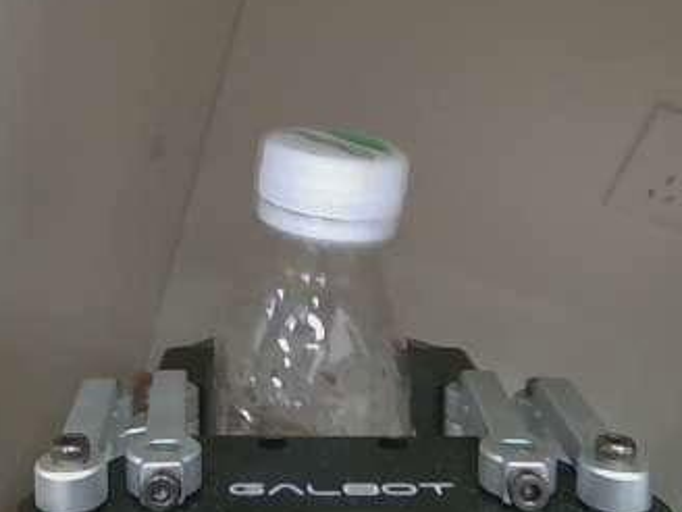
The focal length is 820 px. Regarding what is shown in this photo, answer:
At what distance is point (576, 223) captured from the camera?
593 mm

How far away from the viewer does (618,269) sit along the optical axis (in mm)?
610

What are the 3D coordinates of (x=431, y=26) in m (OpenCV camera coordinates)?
(0.058, -0.149, 0.522)

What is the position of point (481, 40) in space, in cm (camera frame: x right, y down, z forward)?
(9.0, -14.0, 52.6)

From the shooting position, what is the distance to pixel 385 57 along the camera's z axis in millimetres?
533

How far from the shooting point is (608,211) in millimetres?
586

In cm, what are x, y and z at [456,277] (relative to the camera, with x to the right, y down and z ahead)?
(8.5, 1.5, 62.2)

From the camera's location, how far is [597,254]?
23.77 inches

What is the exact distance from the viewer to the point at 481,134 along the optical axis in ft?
1.84

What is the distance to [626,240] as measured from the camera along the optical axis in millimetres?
597

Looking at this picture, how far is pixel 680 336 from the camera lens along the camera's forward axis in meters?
0.64

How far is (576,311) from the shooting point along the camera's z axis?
2.069ft
